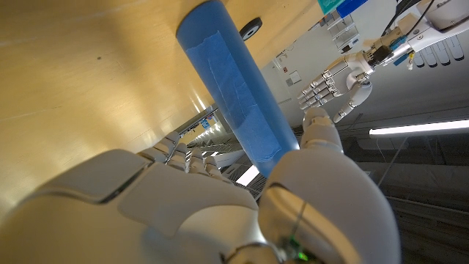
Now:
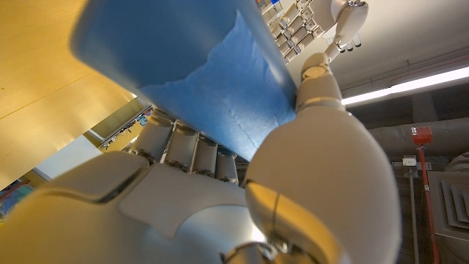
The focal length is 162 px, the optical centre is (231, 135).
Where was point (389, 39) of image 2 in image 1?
out of view
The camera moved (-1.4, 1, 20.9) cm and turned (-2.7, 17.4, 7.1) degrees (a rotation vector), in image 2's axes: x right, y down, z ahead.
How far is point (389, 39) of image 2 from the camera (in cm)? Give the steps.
Same point in image 1: out of view, so can't triangulate
Estimated depth: about 285.1 cm
